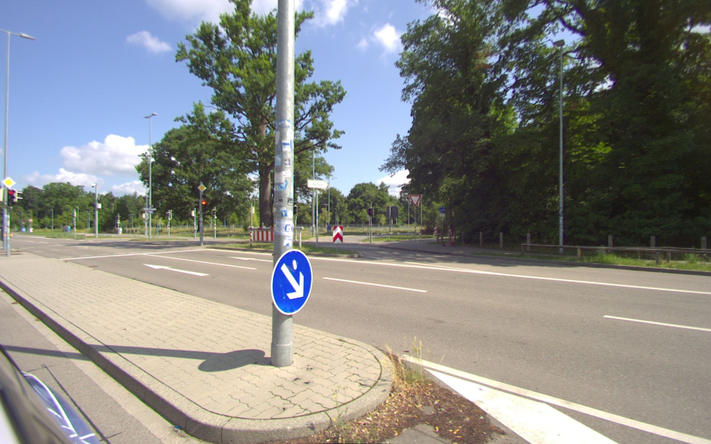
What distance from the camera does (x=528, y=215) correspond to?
70.4 feet

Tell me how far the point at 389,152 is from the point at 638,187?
1346 cm

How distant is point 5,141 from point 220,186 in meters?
45.2

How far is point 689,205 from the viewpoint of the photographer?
16.2m

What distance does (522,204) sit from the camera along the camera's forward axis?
21.5 meters

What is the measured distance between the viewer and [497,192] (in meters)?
22.7

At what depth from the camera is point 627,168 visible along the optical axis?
19529mm

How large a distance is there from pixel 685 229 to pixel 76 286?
2278 cm

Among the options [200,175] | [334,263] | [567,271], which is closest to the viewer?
[567,271]

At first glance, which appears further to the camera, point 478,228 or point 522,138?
point 478,228

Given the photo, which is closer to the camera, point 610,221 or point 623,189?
point 610,221

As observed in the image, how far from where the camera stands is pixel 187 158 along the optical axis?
64636 mm

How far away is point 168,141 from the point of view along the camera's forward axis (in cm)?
6577

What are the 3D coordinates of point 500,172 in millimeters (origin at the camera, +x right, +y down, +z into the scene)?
(9557, -2945, 23415)

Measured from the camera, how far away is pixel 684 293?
7.23 metres

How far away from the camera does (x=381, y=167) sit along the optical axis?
25.9 metres

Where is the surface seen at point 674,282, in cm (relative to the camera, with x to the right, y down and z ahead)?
(775, 145, 884)

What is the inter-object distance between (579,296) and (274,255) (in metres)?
13.6

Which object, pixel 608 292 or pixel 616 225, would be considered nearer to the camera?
pixel 608 292

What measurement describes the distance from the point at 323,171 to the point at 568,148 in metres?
32.4

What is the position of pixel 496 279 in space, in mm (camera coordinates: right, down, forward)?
(3737, 1456, 9420)

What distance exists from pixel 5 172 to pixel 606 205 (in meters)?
32.2

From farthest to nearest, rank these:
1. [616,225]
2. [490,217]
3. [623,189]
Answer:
[490,217]
[623,189]
[616,225]
